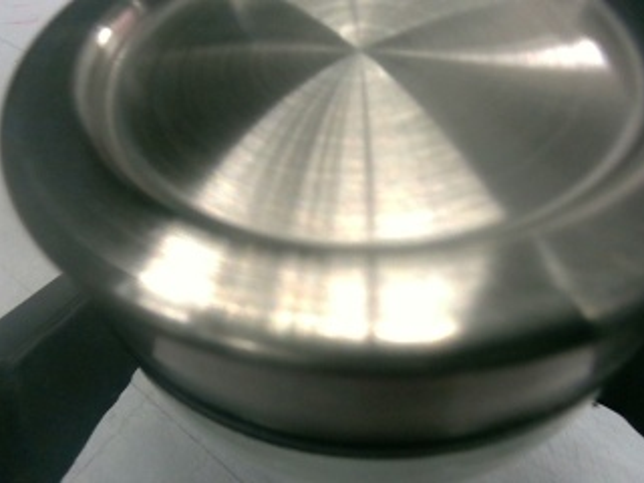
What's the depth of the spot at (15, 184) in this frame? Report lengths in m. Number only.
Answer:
0.186
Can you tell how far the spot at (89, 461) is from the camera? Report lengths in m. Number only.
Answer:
0.121
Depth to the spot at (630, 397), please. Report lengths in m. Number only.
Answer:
0.078
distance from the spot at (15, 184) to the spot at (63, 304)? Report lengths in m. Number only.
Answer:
0.156
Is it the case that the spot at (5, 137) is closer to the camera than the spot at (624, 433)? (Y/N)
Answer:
N.
